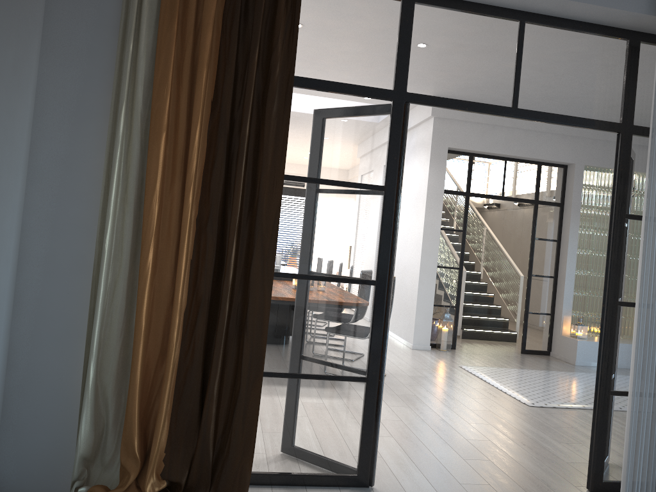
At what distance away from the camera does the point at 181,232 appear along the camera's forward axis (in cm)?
255

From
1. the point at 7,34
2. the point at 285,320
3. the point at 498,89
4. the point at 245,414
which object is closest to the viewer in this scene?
the point at 7,34

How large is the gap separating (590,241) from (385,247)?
6.01 meters

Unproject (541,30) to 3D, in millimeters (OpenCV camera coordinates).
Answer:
(1217, -1147, 3245)

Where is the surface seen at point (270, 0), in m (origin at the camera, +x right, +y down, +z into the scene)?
(-0.27, -1.09, 2.68)

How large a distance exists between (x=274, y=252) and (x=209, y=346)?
0.54 meters

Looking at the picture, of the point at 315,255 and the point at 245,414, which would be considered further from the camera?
the point at 315,255

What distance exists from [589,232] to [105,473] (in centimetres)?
726

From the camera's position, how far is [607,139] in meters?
7.89

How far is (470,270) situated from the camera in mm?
10577

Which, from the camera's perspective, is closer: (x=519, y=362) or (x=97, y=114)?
(x=97, y=114)

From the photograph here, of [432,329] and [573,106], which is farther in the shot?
[432,329]

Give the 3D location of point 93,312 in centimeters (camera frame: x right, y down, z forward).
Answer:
(-106, 37, 257)

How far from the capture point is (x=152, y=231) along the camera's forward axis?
2539 mm

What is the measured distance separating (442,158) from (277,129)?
5.24 m

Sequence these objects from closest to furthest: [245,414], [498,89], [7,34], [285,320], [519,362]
[7,34] → [245,414] → [285,320] → [498,89] → [519,362]

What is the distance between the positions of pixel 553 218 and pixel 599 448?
5.19 metres

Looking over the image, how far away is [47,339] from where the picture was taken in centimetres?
258

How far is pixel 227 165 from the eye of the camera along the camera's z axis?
2641 mm

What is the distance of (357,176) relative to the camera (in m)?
3.06

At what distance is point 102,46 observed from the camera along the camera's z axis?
2625 millimetres

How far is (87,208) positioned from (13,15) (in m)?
0.85

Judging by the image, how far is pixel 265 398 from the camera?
2.97 metres
